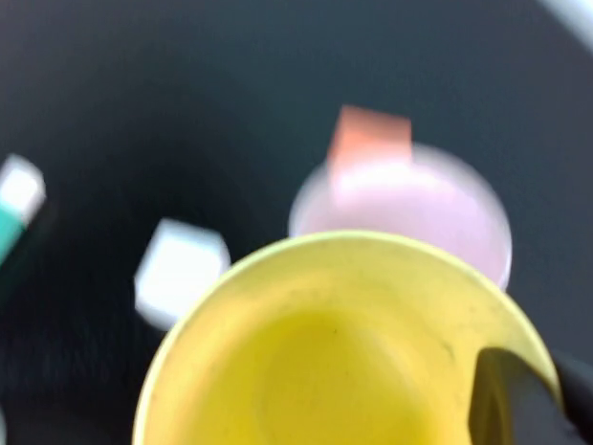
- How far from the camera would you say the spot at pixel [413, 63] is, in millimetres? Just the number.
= 402
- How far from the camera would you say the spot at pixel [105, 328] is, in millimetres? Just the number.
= 311
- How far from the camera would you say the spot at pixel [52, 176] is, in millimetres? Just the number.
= 353
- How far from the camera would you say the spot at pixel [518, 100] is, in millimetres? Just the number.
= 389
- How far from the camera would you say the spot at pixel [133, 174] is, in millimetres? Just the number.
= 357
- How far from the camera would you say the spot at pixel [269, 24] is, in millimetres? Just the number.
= 414
